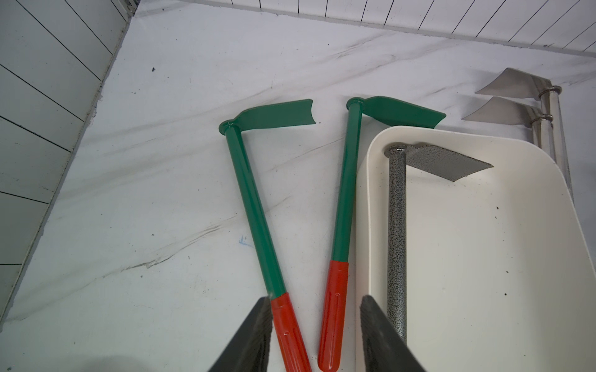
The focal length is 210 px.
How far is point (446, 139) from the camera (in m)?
0.273
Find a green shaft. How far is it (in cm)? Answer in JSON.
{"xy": [255, 213], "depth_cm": 26.4}
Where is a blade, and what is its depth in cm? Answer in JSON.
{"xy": [392, 111], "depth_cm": 31.9}
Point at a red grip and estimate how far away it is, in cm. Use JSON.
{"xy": [292, 347], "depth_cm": 22.6}
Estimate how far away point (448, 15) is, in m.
0.422
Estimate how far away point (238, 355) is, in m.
0.062
